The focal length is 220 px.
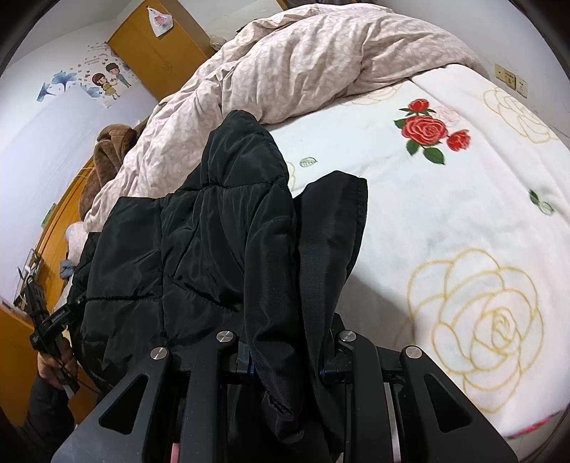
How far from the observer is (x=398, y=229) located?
254mm

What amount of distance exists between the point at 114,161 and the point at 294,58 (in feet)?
2.571

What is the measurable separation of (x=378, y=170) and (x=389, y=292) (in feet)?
0.655

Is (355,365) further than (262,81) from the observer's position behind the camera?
No

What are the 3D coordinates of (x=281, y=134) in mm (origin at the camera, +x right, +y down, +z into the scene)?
(-6, -276, 535)

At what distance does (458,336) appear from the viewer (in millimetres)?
155

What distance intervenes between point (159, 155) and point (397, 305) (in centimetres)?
66.5

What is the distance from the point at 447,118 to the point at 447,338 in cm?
36.7

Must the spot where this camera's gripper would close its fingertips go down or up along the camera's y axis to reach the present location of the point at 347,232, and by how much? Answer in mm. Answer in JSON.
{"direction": "up", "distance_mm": 39}

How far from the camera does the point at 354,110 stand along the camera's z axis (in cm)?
43.7

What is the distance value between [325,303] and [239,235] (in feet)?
0.230

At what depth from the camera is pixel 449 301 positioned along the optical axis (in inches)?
7.01

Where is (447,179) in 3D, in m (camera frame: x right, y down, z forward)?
(0.232, -0.085, 0.240)

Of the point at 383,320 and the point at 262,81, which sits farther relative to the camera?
the point at 262,81

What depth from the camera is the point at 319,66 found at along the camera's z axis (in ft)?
1.358

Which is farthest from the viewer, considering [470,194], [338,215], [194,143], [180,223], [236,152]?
[194,143]

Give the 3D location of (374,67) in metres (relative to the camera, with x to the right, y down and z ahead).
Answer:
(0.225, -0.429, 0.387)

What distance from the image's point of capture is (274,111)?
0.536 metres

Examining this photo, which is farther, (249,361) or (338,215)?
(338,215)

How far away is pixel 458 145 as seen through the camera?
9.68 inches

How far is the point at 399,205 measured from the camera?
27.0 centimetres

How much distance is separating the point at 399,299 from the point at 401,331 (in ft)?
0.119

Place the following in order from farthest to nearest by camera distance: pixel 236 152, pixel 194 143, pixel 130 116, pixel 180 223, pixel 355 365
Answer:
pixel 130 116 → pixel 194 143 → pixel 180 223 → pixel 236 152 → pixel 355 365

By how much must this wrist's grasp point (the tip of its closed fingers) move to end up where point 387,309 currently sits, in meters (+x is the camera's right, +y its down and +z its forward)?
(0.113, 0.041, 0.085)

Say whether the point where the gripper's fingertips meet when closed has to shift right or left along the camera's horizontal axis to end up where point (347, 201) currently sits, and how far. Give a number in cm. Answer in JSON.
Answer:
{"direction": "right", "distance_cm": 2.8}

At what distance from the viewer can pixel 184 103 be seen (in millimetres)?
525

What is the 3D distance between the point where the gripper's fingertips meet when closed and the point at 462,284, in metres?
0.199
